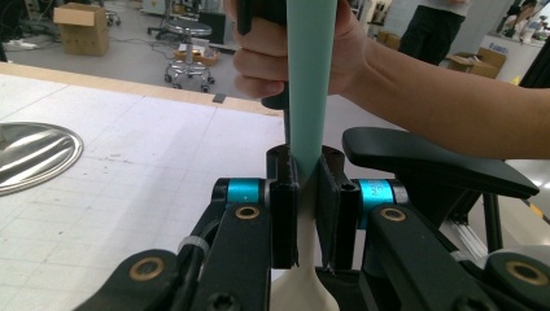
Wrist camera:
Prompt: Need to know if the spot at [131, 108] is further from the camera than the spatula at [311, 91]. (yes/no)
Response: Yes.

